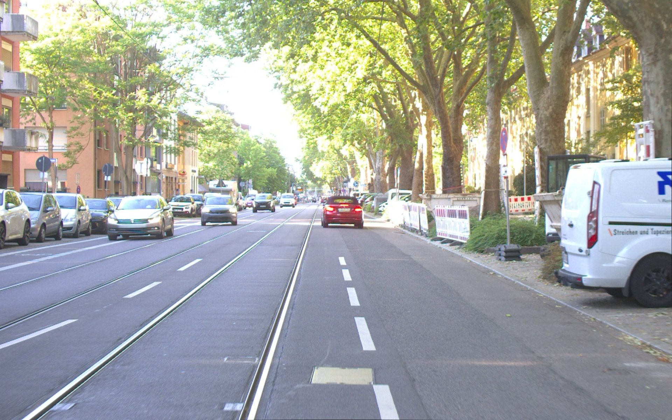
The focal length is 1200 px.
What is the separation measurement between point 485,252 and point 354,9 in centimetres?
2111

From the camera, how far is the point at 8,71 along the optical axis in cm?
5280

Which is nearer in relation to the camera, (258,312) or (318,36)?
(258,312)

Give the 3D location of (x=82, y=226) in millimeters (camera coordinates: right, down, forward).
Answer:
(-8932, 727, 42569)

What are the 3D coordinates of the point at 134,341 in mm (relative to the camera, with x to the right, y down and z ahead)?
(-1988, 1344, 11956)

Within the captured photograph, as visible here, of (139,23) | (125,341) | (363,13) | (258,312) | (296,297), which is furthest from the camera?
(139,23)

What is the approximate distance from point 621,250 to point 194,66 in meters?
62.4

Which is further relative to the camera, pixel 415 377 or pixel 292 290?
pixel 292 290

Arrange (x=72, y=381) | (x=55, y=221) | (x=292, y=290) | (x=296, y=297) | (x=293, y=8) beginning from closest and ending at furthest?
(x=72, y=381) < (x=296, y=297) < (x=292, y=290) < (x=55, y=221) < (x=293, y=8)

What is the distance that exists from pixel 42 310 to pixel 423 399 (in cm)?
759

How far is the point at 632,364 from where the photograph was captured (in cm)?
1108

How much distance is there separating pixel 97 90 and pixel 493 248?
4649cm

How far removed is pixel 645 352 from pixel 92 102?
62385 mm

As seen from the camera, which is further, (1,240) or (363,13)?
(363,13)

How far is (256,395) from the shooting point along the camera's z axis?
356 inches

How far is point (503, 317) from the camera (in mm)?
15004

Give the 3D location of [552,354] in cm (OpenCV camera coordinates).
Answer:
(212, 143, 1166)

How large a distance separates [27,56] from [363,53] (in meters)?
17.2

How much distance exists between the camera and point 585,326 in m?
14.3

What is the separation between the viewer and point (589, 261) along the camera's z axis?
16.2 metres

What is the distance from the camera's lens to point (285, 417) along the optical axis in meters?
7.90

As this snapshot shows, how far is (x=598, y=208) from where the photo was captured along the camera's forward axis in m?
15.9

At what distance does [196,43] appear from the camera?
78.9 meters
